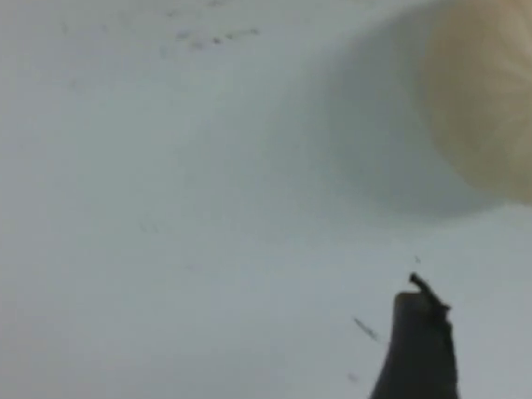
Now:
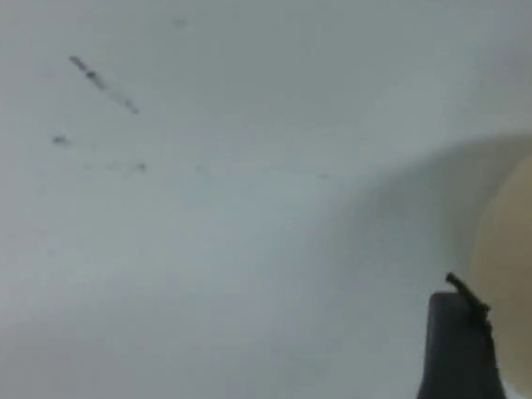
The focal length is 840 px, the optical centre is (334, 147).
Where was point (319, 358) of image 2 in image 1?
out of view
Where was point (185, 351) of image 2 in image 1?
out of view
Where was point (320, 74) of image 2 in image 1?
[508, 307]
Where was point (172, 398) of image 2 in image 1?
out of view
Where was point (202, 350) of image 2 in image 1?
out of view
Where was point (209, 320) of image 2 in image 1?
out of view
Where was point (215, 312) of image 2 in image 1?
out of view
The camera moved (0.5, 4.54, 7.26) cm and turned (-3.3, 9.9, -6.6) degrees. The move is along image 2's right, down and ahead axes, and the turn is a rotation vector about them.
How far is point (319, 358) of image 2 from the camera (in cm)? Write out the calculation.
In image 1: out of view, so can't triangulate
Depth by eye ≈ 16.3 cm
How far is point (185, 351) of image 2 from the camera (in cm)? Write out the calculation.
In image 1: out of view, so can't triangulate
Depth by eye ≈ 16.1 cm
